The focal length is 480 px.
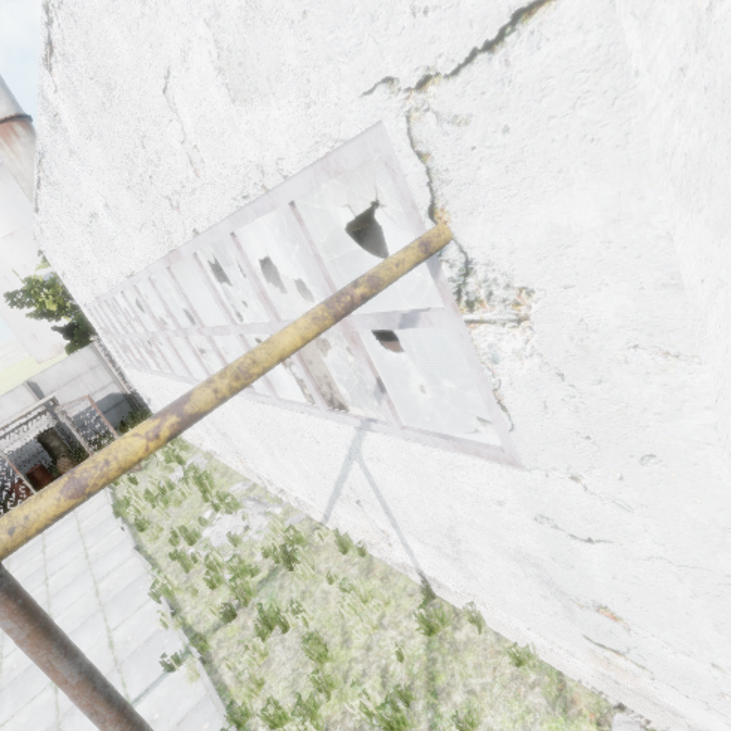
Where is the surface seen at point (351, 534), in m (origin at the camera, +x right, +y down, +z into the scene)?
(-0.25, 2.65, 7.52)

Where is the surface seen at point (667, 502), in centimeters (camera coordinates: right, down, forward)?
(162, 74, 277)

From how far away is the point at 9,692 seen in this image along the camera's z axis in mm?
7879

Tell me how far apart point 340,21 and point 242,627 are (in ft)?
24.8

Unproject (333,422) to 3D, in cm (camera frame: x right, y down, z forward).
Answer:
(-39, 66, 549)

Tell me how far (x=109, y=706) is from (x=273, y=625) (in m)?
5.62

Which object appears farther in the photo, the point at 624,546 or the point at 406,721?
the point at 406,721

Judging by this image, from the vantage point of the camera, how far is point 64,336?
22312 millimetres

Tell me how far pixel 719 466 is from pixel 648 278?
1.01 metres

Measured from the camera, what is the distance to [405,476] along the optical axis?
4936 mm

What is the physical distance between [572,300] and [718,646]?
2424 mm

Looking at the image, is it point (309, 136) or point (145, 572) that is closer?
point (309, 136)

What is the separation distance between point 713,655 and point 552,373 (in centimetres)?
213

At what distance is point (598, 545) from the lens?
133 inches

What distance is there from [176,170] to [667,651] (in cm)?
575

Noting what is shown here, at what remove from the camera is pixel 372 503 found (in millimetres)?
6061

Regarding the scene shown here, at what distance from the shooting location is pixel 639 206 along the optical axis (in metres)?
2.00

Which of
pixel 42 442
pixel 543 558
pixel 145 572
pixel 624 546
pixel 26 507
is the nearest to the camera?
pixel 26 507

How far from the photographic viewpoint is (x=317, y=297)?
14449 millimetres

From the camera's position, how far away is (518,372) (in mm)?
2984

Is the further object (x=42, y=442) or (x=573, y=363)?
(x=42, y=442)

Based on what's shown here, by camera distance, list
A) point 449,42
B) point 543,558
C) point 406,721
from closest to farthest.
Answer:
point 449,42, point 543,558, point 406,721

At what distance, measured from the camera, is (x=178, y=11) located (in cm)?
327
